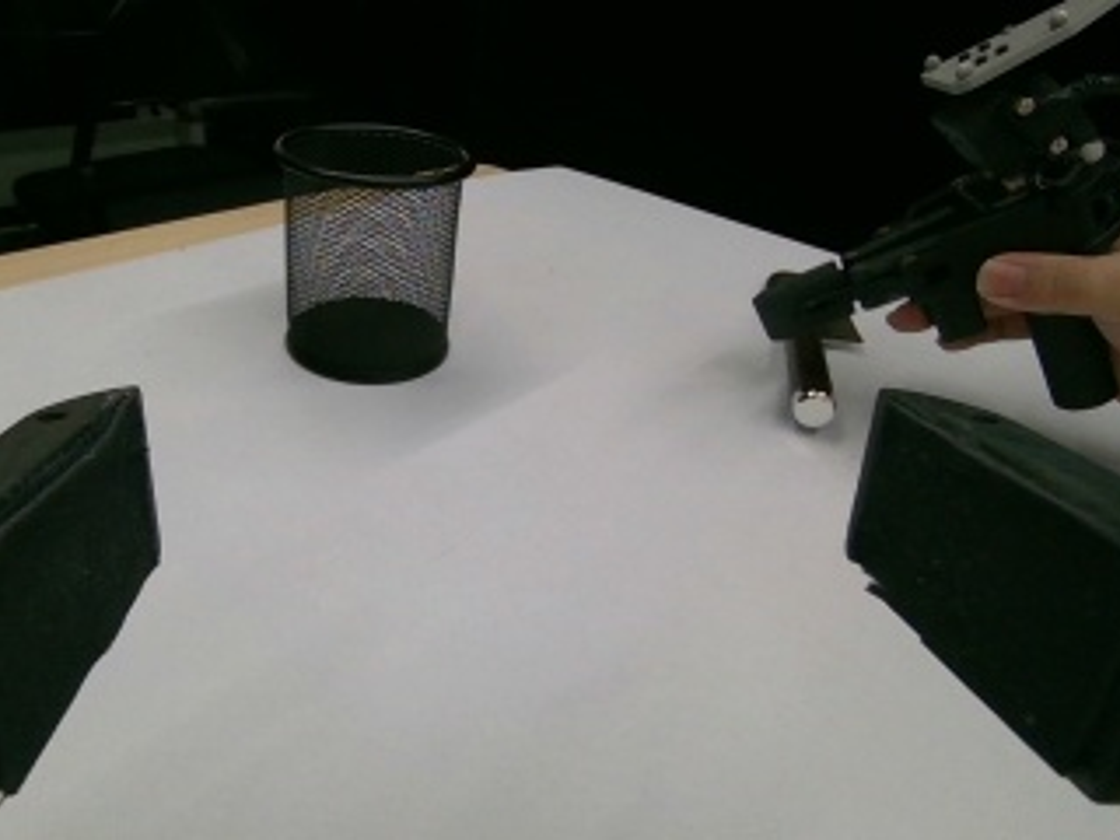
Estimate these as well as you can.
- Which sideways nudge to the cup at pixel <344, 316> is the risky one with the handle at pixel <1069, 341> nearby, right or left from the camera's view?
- right
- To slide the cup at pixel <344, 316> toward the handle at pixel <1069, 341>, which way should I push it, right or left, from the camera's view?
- right
